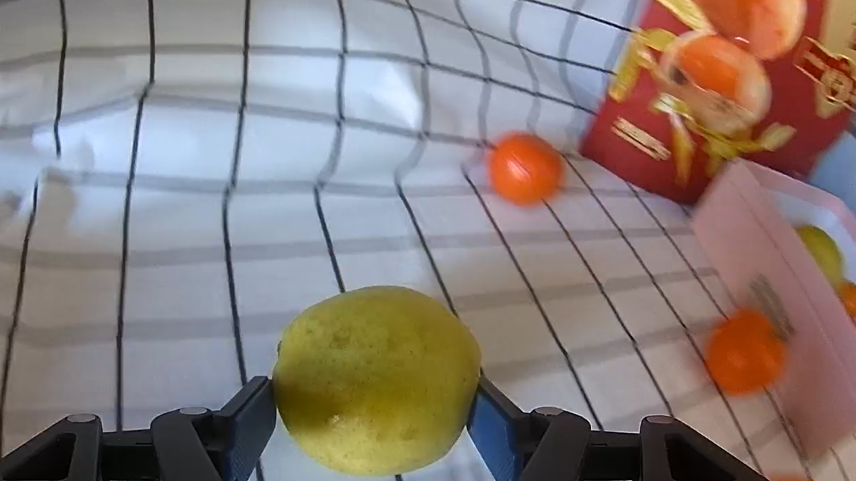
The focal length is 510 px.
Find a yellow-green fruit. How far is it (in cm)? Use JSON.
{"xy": [378, 369], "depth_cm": 12.2}
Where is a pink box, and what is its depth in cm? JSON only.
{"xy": [747, 190], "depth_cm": 26.6}
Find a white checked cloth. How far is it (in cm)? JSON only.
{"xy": [230, 76], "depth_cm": 22.9}
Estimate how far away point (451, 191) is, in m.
0.282
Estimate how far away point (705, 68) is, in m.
0.265
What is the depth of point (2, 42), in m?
0.187
